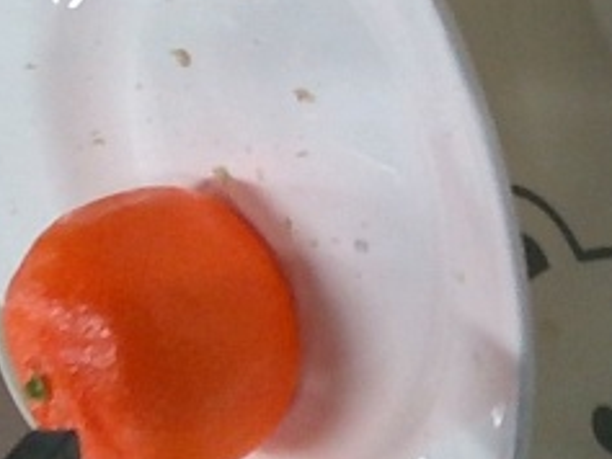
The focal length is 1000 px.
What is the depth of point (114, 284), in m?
0.22
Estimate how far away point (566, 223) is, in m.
0.20
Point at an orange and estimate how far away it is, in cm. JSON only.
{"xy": [151, 336], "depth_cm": 22.0}
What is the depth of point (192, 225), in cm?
24.1
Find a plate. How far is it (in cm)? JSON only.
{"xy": [215, 70], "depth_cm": 25.4}
